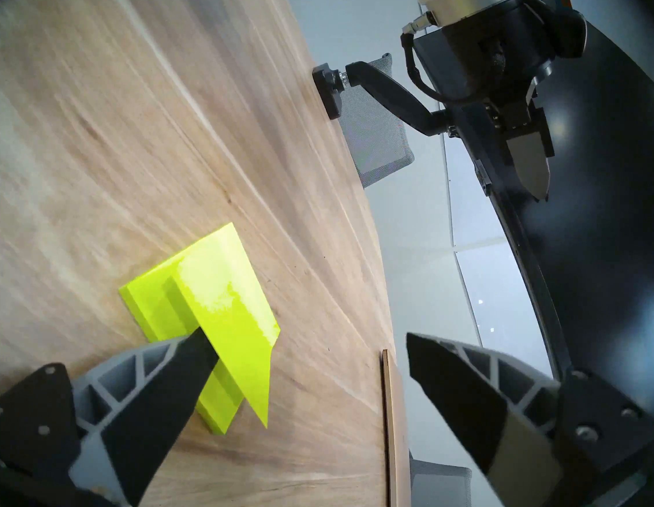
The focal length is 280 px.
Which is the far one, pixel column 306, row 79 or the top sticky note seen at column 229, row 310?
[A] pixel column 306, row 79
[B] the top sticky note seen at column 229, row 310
[A] pixel column 306, row 79
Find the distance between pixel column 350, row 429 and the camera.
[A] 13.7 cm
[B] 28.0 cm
[B] 28.0 cm
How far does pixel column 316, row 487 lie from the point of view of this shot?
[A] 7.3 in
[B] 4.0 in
[A] 7.3 in
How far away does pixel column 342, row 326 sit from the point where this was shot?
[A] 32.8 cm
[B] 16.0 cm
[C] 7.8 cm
[A] 32.8 cm
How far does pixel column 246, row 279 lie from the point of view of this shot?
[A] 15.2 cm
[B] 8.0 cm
[A] 15.2 cm
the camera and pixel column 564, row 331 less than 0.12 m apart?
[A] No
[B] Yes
[A] No
